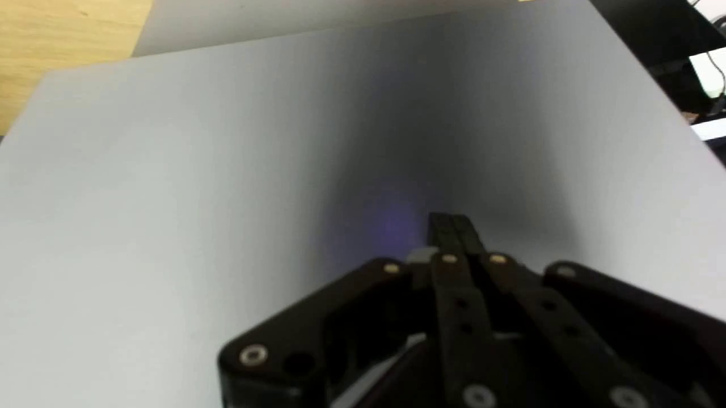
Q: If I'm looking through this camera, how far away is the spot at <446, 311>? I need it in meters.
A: 0.095 meters
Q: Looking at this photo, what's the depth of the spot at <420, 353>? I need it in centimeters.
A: 9.1 centimeters
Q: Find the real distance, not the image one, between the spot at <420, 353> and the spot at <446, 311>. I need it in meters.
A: 0.011 meters
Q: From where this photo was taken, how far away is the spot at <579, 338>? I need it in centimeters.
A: 8.6 centimeters
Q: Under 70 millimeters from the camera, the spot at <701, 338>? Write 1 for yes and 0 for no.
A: 0
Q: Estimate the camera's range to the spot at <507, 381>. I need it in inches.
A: 2.9 inches
